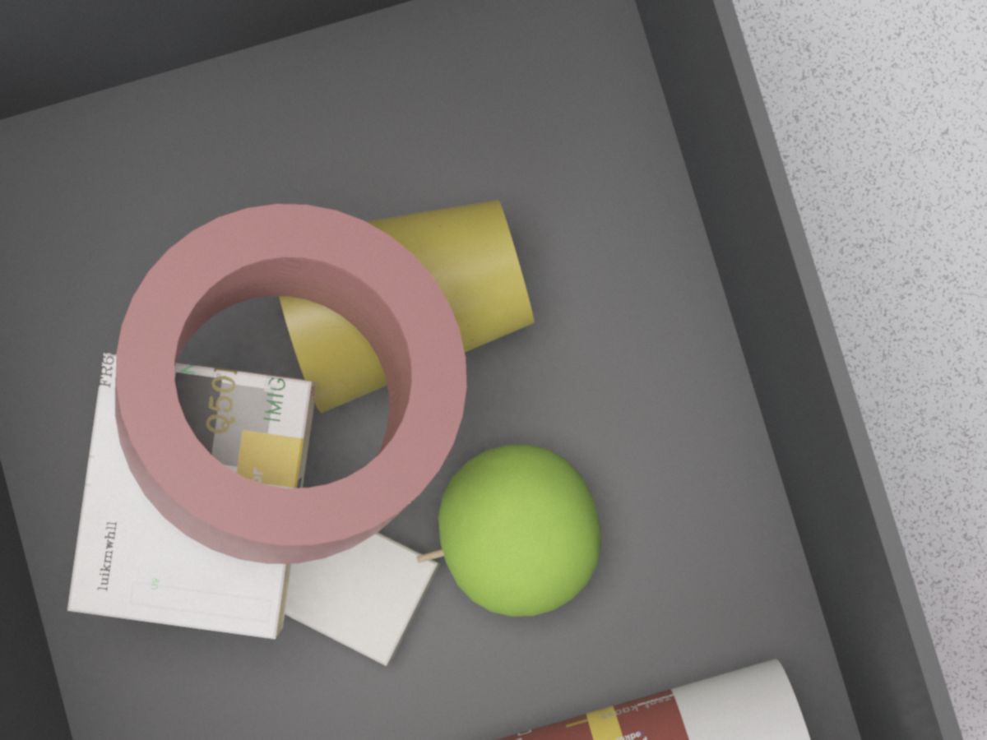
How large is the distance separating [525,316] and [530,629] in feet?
0.404

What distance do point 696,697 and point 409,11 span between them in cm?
29.0

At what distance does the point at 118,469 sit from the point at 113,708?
125 millimetres

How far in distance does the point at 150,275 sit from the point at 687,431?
0.228 meters

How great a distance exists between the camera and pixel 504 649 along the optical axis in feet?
2.287

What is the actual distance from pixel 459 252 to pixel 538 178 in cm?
7.7

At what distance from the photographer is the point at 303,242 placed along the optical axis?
1.943ft

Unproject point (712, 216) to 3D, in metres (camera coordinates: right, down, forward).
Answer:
(0.082, -0.057, 0.681)

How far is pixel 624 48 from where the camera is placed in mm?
720

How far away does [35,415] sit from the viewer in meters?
0.712

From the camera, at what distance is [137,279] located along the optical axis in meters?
0.716

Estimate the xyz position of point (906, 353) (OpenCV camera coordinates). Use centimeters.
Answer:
(16.1, -0.6, 70.8)

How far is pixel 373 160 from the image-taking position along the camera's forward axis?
0.719 metres

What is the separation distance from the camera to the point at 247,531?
0.567m

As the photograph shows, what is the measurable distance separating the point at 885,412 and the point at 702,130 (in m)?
0.141

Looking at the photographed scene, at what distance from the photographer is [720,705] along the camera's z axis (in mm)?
643

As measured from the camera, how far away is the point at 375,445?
0.707 meters

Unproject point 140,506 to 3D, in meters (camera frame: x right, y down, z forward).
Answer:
(-0.121, 0.047, 0.622)
